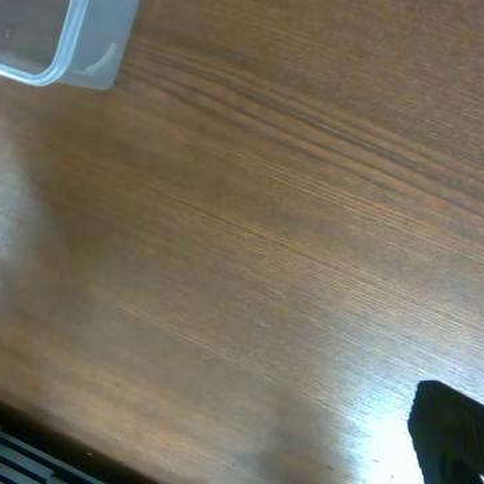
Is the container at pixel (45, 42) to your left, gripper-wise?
yes
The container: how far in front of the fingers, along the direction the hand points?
12.0 in forward.
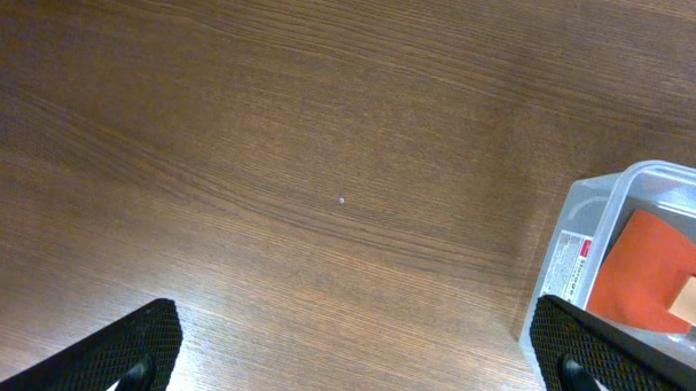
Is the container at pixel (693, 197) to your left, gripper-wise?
no
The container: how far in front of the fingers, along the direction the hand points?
7.6 in forward.
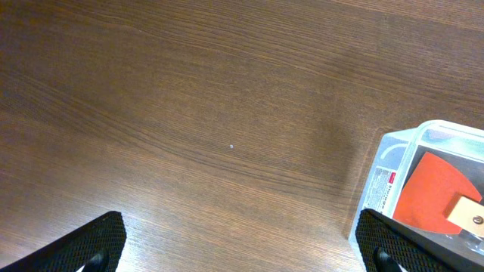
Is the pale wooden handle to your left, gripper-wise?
no
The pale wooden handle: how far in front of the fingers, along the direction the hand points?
5.8 in forward.
